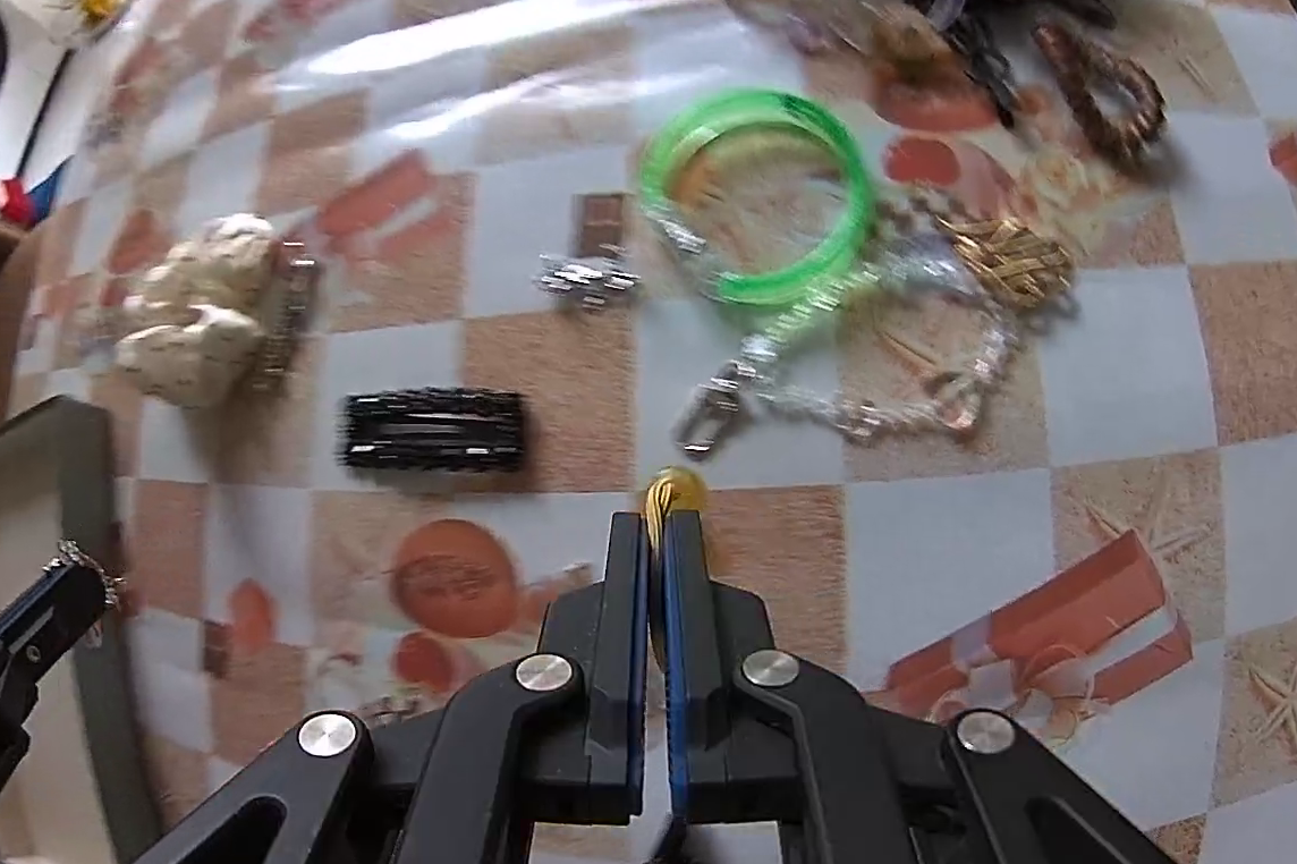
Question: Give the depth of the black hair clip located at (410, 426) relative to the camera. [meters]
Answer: Roughly 0.239 meters from the viewpoint.

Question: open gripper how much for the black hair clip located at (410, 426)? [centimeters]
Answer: Looks like 2.8 centimeters.

